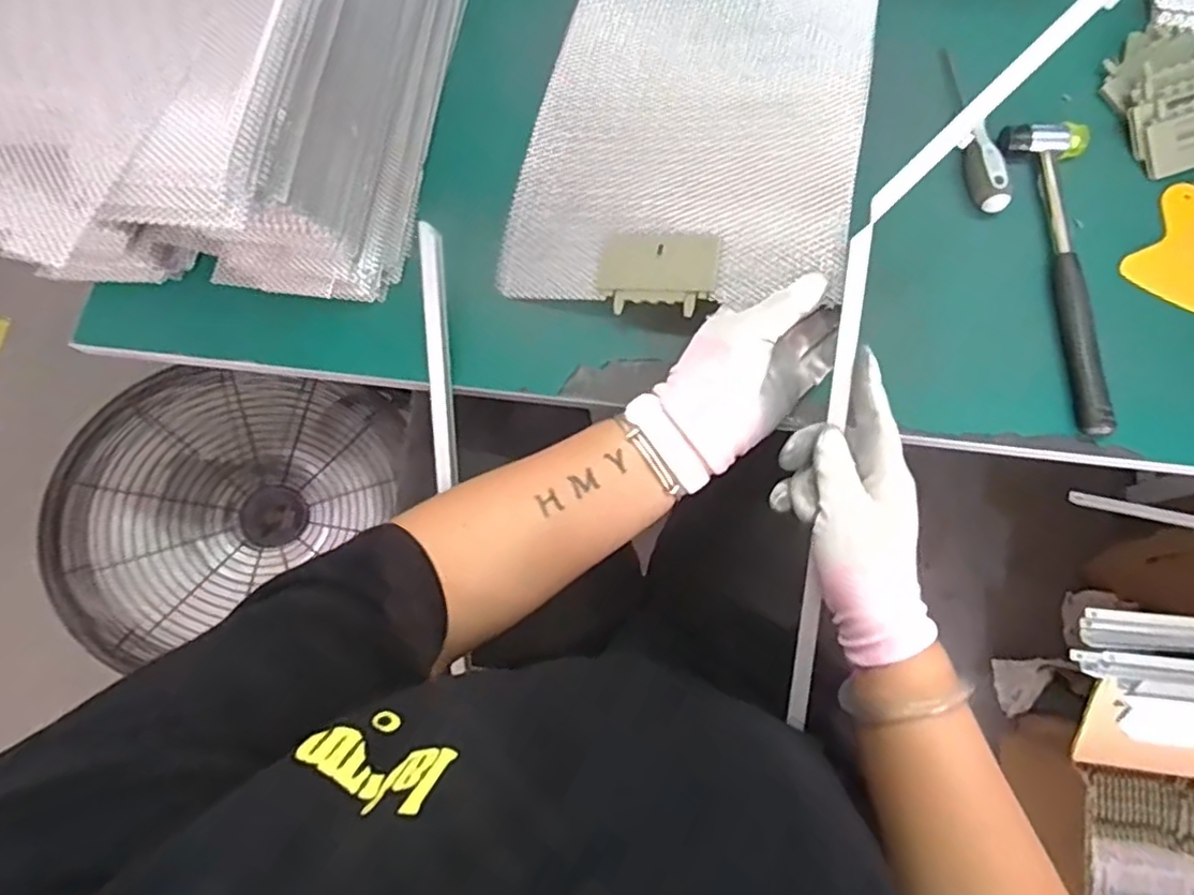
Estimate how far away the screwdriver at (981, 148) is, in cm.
52.7
